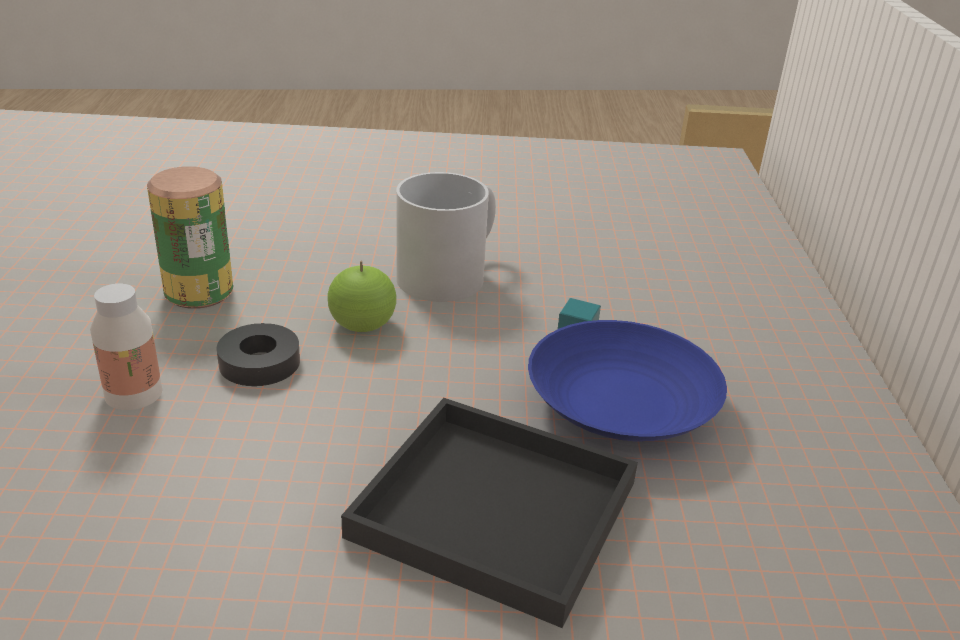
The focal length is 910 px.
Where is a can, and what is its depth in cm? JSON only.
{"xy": [191, 236], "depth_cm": 83.5}
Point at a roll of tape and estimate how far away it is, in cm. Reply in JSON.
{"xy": [258, 366], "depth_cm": 77.3}
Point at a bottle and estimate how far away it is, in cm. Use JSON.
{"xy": [125, 349], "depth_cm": 71.6}
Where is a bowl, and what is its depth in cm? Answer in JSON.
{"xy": [627, 380], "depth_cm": 80.8}
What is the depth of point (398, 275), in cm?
92.9
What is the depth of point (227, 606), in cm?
58.4
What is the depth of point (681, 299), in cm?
94.1
